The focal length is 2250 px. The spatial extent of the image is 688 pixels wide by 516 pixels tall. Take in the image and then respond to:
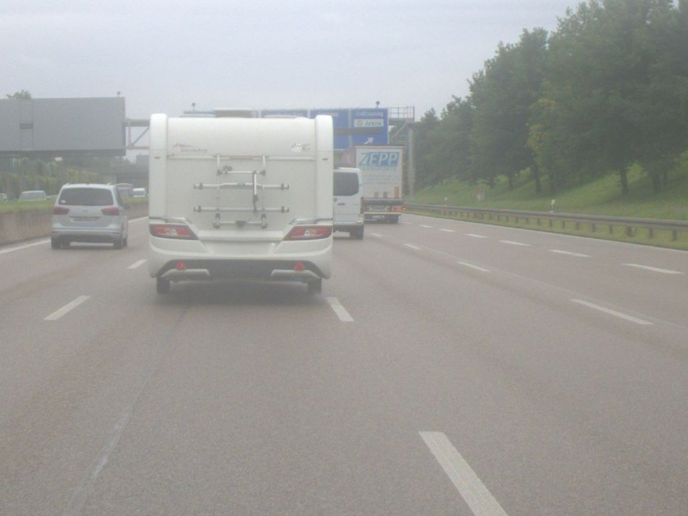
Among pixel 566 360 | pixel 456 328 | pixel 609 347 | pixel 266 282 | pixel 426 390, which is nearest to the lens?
pixel 426 390

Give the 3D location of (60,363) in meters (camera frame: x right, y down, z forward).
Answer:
(-2.47, 0.91, 19.52)

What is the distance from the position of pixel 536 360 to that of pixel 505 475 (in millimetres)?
8241

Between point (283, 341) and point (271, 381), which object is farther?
point (283, 341)

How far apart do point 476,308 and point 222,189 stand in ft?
12.3

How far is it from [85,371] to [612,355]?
5398 millimetres

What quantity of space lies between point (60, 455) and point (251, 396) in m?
3.85

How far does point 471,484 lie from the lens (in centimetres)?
1185

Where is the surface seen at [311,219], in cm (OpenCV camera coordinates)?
(-40, -49, 2852)

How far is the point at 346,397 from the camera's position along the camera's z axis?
55.0 feet

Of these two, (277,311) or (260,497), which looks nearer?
(260,497)

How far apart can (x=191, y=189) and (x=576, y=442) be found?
1487 cm

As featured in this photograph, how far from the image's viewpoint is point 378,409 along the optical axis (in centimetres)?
1581

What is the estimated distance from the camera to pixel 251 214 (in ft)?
93.5

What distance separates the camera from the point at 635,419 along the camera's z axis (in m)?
15.5

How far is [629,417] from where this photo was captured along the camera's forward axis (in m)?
15.4

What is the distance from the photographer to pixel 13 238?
191ft

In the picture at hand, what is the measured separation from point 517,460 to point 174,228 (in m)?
15.8

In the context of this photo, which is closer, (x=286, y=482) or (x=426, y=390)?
(x=286, y=482)

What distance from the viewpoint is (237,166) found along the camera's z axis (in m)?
28.4

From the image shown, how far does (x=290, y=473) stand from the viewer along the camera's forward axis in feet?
40.1

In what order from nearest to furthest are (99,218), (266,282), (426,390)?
(426,390), (266,282), (99,218)

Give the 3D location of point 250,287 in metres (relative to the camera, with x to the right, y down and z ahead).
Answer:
(-1.30, 0.41, 31.36)
